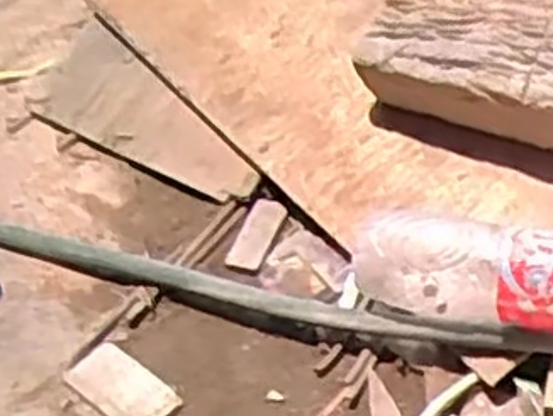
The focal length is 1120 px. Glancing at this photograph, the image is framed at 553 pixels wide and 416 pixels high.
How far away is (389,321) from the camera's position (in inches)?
38.82

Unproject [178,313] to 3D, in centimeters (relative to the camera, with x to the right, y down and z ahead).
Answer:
(-9.3, 10.1, 107.8)

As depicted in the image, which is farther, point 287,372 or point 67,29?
point 67,29

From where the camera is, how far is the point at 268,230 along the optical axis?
1138mm

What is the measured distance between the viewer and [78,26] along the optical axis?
149.0 centimetres

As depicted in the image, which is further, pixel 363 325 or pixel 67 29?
pixel 67 29

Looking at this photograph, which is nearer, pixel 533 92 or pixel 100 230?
pixel 533 92

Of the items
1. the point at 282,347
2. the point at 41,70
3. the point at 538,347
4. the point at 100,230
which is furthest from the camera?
the point at 41,70

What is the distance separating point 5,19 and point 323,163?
60.0 cm

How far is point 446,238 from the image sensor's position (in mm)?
942

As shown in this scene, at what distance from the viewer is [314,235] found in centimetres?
111.6

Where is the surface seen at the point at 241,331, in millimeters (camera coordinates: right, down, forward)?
(-32, 116, 1046)

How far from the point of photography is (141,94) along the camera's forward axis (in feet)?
4.172

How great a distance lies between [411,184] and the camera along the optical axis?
107.7cm

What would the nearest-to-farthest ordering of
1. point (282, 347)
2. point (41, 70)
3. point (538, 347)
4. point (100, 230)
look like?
point (538, 347)
point (282, 347)
point (100, 230)
point (41, 70)

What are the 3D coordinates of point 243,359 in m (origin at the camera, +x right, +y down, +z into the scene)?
(-0.030, 0.139, 1.031)

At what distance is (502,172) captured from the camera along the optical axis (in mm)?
1052

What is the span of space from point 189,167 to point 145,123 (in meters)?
0.087

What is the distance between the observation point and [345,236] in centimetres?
107.0

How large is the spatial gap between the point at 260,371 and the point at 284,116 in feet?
0.961

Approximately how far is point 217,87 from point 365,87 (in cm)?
18.9

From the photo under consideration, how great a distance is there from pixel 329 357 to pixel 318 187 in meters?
0.186

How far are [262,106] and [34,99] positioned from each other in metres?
0.312
